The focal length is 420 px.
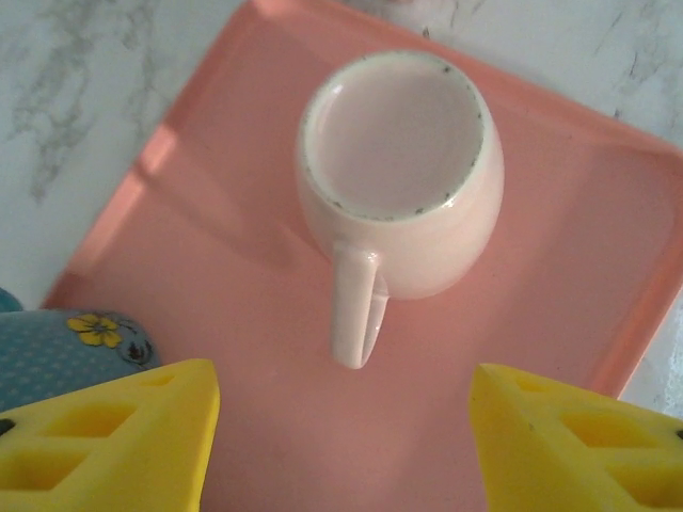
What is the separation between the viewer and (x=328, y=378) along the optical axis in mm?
209

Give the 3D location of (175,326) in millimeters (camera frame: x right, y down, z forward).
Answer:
(-91, 40, 230)

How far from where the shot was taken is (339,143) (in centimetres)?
11.9

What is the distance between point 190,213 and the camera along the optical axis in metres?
0.240

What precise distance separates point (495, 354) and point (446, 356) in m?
0.023

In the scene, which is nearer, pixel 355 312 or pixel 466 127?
pixel 466 127

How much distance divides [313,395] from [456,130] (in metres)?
0.149

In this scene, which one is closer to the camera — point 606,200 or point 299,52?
point 606,200

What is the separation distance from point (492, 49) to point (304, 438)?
0.744 ft

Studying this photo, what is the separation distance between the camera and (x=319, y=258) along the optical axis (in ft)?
0.724

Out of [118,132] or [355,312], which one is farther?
[118,132]

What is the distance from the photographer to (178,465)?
0.249 ft

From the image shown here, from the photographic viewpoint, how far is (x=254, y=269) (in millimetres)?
227

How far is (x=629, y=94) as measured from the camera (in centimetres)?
20.7

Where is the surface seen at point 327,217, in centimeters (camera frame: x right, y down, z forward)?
(-0.4, -1.1, 12.1)

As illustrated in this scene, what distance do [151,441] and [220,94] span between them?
0.743ft

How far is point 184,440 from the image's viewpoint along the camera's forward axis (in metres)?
0.078
